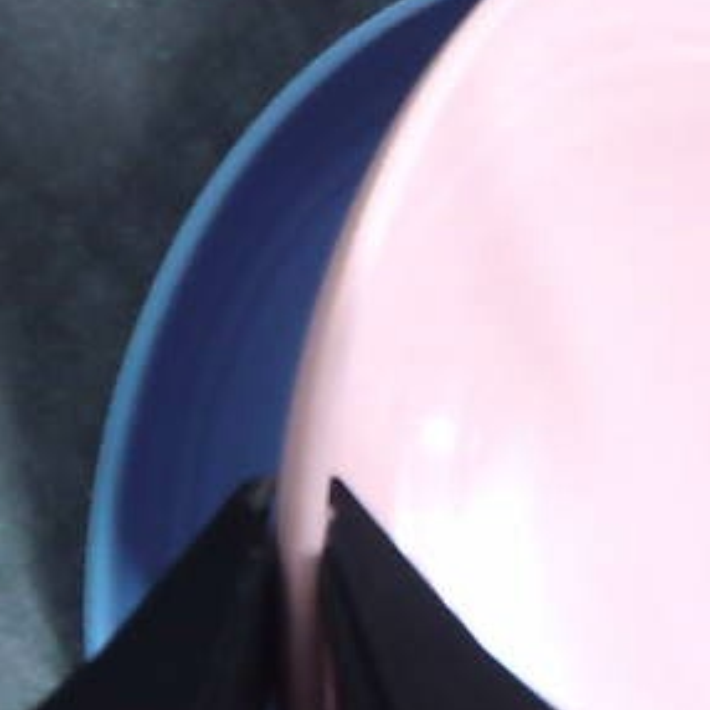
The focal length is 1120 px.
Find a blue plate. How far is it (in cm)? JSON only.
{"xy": [194, 425], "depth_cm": 15.6}
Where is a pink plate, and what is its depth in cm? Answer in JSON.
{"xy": [686, 363], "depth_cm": 19.3}
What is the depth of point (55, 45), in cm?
18.3
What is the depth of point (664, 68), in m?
0.191
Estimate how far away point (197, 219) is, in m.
0.146
